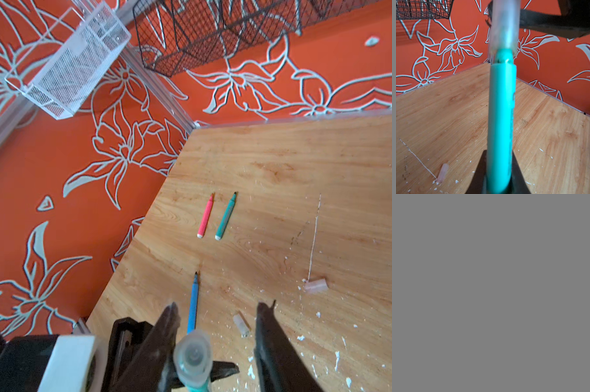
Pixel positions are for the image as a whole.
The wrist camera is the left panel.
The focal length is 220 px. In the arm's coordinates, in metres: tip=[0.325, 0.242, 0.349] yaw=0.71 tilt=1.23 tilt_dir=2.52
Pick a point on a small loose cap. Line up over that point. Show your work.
Small loose cap: at (242, 324)
Going straight down, the gripper lands at: (346, 361)
Error right in the picture ≈ -0.156 m
Error up in the picture ≈ 0.059 m
Picture right, in the arm's axes = (cos(yaw), sin(yaw)) = (cos(0.71), sin(0.71)) = (0.758, 0.652)
Picture up, in the arm's axes = (-sin(yaw), cos(yaw)) = (-0.652, 0.758)
Move = error right × picture right + error up × picture up = -0.156 × (0.758, 0.652) + 0.059 × (-0.652, 0.758) = (-0.157, -0.057) m
Goal = tip + move = (0.325, 0.242) + (-0.157, -0.057) = (0.168, 0.185) m
Length of the move = √((-0.157)² + (-0.057)²) = 0.167 m
Lined up before the move (within 0.02 m)? 0.167 ≥ 0.02, so no
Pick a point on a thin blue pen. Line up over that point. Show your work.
Thin blue pen: at (193, 302)
Going straight down, the gripper lands at: (346, 361)
Error right in the picture ≈ -0.265 m
Error up in the picture ≈ 0.109 m
Picture right, in the arm's axes = (cos(yaw), sin(yaw)) = (cos(0.71), sin(0.71)) = (0.758, 0.652)
Picture up, in the arm's axes = (-sin(yaw), cos(yaw)) = (-0.652, 0.758)
Move = error right × picture right + error up × picture up = -0.265 × (0.758, 0.652) + 0.109 × (-0.652, 0.758) = (-0.272, -0.090) m
Goal = tip + move = (0.325, 0.242) + (-0.272, -0.090) = (0.053, 0.152) m
Length of the move = √((-0.272)² + (-0.090)²) = 0.287 m
Lined up before the move (within 0.02 m)? 0.287 ≥ 0.02, so no
